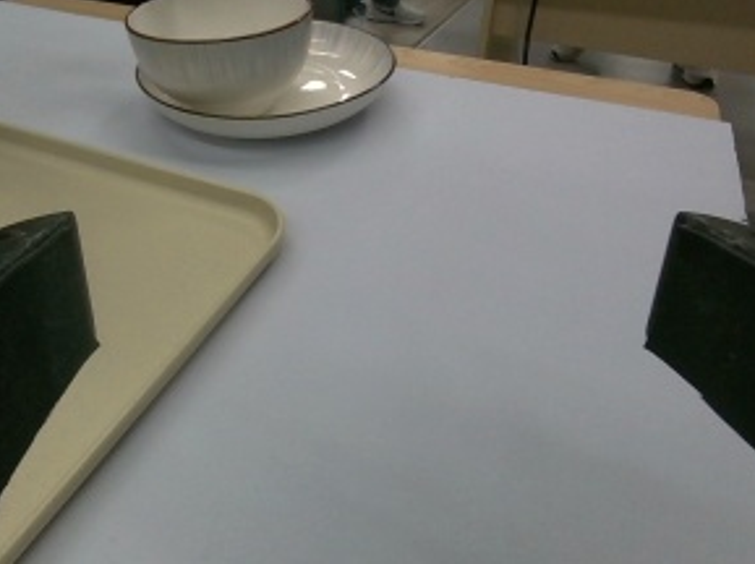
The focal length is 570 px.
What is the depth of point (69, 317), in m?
0.087
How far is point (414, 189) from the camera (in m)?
0.327
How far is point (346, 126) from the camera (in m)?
0.390
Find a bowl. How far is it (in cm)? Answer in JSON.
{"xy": [199, 22], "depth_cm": 38.9}
